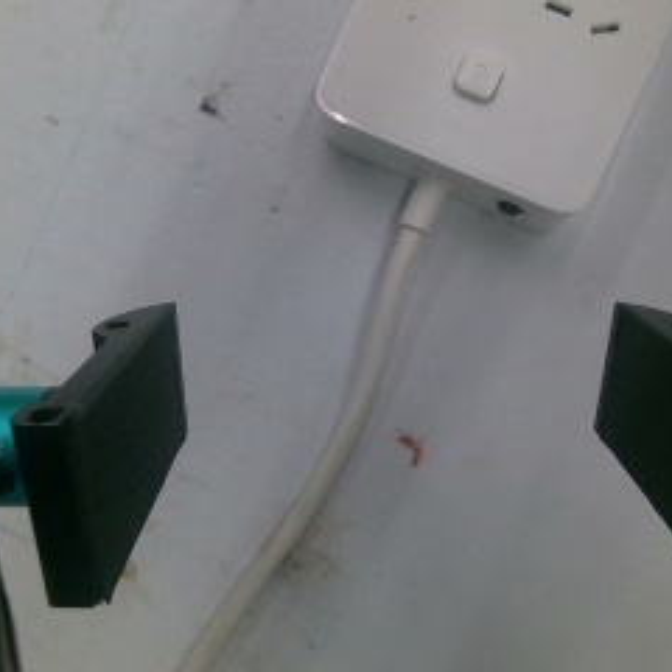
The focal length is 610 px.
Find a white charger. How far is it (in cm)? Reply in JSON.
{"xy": [480, 91], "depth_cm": 17.0}
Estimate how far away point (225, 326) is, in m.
0.210
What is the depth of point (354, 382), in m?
0.204
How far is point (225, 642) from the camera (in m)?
0.209
